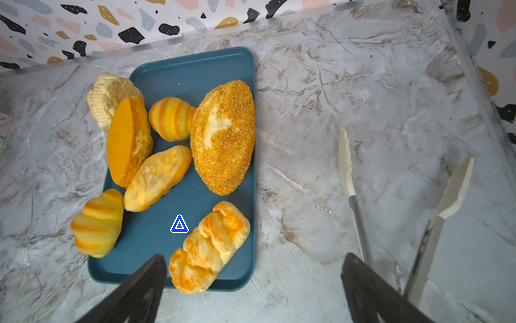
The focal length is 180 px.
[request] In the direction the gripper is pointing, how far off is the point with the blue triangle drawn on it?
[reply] 147mm
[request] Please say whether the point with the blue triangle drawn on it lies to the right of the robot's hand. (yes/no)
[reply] no
